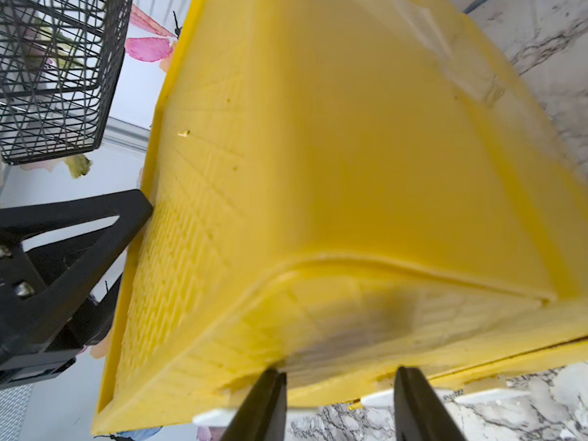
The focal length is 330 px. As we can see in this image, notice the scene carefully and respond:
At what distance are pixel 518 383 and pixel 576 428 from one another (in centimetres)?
3.5

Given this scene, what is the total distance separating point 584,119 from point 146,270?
0.273 metres

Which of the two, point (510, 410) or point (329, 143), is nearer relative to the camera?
point (329, 143)

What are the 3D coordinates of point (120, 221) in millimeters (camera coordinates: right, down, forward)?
(-83, 0, 172)

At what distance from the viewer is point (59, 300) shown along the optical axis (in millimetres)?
150

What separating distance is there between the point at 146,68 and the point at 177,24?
0.099 meters

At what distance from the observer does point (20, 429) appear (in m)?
0.529

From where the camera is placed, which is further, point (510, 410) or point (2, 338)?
point (510, 410)

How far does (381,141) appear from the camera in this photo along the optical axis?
0.205 feet

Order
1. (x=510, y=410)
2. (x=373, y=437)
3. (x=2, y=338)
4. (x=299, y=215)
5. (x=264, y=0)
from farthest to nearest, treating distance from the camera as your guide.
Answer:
(x=373, y=437)
(x=510, y=410)
(x=2, y=338)
(x=264, y=0)
(x=299, y=215)

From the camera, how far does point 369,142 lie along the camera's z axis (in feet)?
0.197

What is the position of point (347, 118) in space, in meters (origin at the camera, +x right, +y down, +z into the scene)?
(0.010, -0.018, 0.060)

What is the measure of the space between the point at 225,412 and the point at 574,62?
11.54 inches

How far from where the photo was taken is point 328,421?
0.363 m

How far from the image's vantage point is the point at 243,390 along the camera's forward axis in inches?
4.52

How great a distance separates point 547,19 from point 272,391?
308mm

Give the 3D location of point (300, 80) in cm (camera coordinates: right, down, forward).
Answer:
(0.2, -2.3, 5.8)

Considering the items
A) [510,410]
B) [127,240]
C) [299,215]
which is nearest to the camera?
[299,215]

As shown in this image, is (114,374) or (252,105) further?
(114,374)

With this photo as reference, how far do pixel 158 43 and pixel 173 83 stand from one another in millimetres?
241

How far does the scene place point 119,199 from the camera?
18.1cm

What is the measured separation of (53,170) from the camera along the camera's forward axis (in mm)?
575

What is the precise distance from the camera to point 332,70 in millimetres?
65
